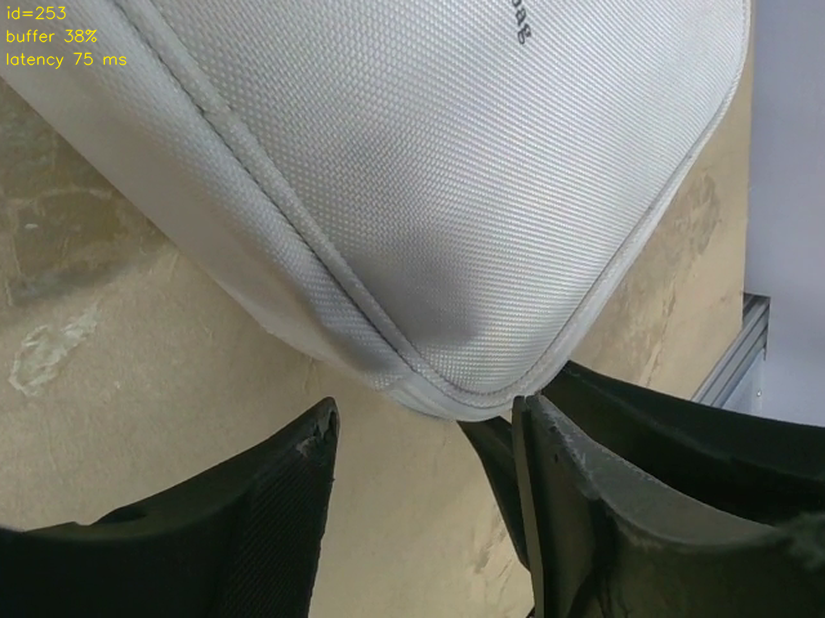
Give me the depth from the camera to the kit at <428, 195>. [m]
0.143

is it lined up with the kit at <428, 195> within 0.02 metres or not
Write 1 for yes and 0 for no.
0

